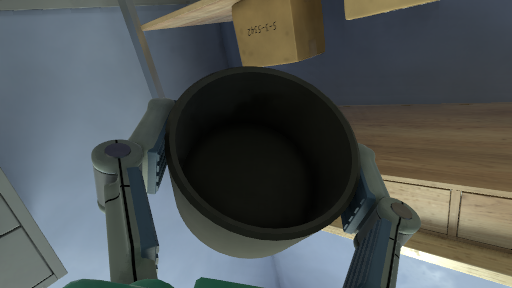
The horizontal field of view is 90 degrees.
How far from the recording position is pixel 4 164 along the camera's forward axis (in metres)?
0.85

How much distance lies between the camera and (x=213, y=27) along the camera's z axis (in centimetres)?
150.9

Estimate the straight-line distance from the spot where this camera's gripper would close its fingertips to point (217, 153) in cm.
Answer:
3.4

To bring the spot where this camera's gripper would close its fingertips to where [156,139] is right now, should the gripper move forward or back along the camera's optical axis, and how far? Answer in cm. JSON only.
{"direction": "back", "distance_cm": 3.3}

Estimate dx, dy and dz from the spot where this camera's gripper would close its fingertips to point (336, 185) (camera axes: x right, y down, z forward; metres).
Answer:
(0.035, 0.017, -0.008)

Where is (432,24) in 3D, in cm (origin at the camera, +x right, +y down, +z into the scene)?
(66.1, -44.7, 95.9)

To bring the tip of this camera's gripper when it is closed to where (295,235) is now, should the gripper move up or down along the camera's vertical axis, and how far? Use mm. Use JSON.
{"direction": "down", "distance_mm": 30}

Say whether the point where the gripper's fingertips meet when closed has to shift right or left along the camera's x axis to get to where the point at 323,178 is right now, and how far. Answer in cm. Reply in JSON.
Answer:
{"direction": "right", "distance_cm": 3.4}

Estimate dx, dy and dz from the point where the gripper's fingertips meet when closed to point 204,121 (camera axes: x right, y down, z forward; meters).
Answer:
(-0.031, -0.014, 0.015)

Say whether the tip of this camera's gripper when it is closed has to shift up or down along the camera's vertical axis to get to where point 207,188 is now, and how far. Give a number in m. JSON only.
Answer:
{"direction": "down", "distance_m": 0.022}

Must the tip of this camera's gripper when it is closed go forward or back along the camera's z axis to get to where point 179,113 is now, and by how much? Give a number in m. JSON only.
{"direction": "back", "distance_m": 0.021}

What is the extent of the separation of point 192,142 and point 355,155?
86 millimetres

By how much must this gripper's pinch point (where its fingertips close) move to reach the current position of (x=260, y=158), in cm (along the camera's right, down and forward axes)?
(0.0, 0.7, 2.7)

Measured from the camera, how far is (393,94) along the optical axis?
1.14 m

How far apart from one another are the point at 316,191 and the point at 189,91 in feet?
0.28

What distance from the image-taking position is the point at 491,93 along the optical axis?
941 millimetres

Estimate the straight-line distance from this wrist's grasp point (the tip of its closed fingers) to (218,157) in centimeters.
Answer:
3.3

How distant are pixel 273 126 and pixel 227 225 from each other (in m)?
0.09

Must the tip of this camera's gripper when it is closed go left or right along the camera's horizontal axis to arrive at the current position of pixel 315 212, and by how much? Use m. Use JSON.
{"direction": "right", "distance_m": 0.027}

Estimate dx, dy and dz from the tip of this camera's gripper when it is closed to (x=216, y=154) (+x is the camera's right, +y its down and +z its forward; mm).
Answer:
(-26, 4, 22)
